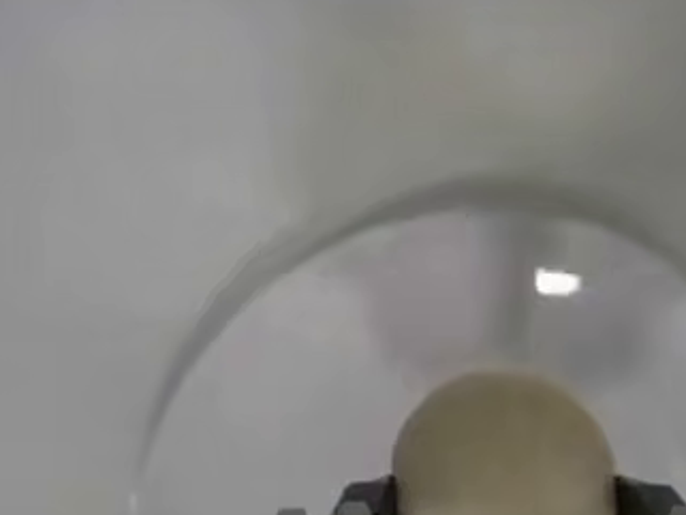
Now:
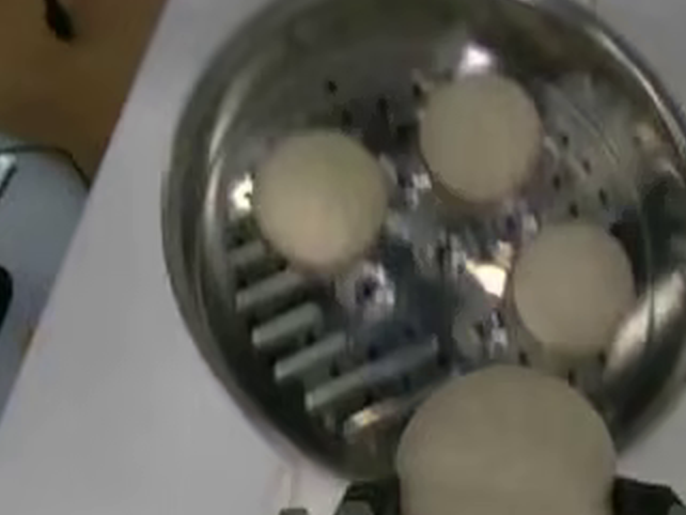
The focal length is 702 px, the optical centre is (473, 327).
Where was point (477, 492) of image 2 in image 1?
moved
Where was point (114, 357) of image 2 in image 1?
out of view
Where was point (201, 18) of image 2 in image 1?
out of view
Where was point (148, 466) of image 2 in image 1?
out of view
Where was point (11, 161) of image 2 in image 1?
out of view
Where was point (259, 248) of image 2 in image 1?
out of view
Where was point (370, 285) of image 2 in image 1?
out of view
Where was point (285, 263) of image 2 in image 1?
out of view
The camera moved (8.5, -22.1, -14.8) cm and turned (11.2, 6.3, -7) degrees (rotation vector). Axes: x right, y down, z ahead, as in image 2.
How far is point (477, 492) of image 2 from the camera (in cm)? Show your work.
Match in image 1: it moved, so can't triangulate
Estimated depth: about 21.3 cm
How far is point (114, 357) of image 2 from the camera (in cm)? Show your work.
Match in image 1: out of view, so can't triangulate
Estimated depth: about 51.0 cm
